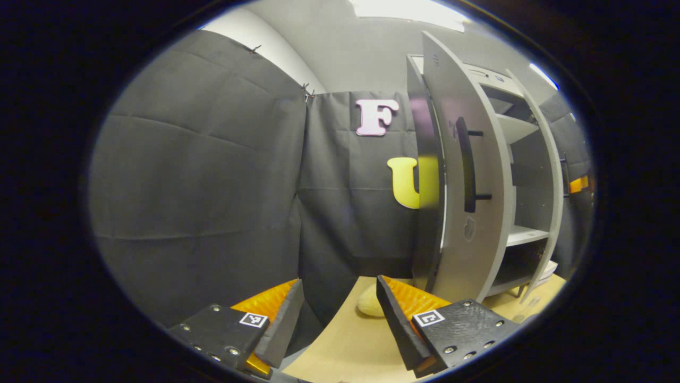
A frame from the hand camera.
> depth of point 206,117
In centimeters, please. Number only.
42.7
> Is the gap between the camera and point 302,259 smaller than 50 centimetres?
No.
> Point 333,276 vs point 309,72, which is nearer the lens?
point 333,276
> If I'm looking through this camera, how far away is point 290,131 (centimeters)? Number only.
95.4
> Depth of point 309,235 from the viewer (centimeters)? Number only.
96.9
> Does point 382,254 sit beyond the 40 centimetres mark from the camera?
Yes.
